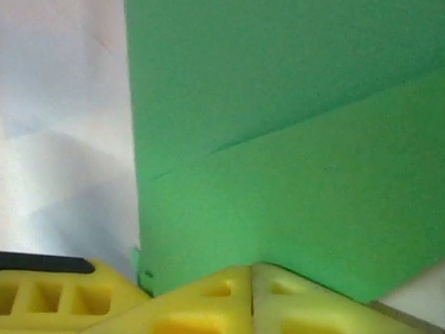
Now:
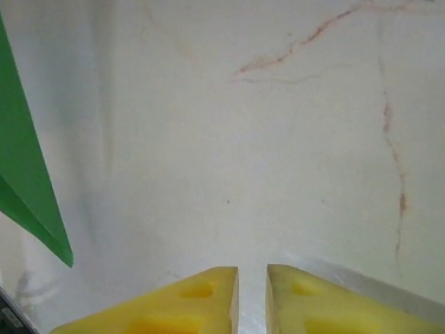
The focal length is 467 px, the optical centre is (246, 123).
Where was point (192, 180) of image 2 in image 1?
hidden
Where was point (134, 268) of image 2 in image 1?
out of view
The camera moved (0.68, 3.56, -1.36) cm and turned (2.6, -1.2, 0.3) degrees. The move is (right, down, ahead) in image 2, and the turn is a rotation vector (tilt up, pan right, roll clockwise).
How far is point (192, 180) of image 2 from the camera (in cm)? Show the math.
Same point in image 1: hidden, so can't triangulate
Depth by eye ≈ 13.2 cm
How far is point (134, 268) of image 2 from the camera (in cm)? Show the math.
Same point in image 1: out of view, so can't triangulate
Depth by eye ≈ 18.3 cm
